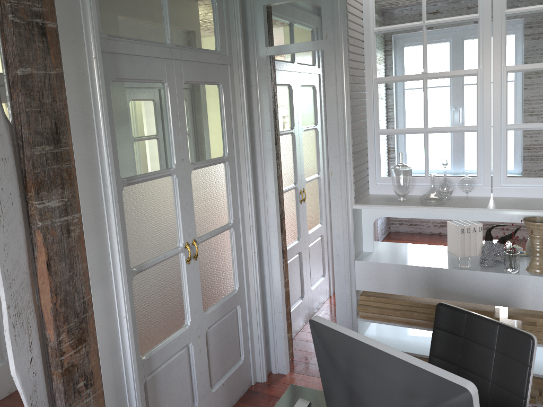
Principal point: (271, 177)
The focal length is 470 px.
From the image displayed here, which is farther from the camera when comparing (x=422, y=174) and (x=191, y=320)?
(x=422, y=174)

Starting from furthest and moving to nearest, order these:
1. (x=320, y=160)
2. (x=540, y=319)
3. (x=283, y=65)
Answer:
(x=320, y=160) → (x=283, y=65) → (x=540, y=319)

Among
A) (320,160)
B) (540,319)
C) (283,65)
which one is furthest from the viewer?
(320,160)

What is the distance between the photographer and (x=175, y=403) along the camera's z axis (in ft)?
7.93

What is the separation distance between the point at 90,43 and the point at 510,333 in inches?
77.3

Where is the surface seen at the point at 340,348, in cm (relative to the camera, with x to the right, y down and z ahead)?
(18, 45, 123)

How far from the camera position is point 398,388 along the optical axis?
3.59 feet

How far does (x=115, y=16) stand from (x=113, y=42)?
136mm

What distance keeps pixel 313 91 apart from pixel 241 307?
6.63ft

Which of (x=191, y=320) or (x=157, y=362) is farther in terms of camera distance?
(x=191, y=320)

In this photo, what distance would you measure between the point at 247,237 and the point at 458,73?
1616 millimetres

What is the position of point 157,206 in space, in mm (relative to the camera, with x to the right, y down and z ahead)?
(-554, 142, 2289)

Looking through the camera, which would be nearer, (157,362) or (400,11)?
(157,362)

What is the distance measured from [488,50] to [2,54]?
7.92 feet

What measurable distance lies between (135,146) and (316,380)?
6.60 feet

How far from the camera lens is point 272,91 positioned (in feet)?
10.2

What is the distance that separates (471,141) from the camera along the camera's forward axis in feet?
9.19

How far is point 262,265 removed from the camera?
314 cm

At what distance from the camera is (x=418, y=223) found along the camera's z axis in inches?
252

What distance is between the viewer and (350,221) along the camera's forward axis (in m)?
2.84

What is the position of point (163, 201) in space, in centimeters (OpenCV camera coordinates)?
(-54, 12, 232)

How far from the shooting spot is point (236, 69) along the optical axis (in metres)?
2.85

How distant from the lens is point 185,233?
2462 mm
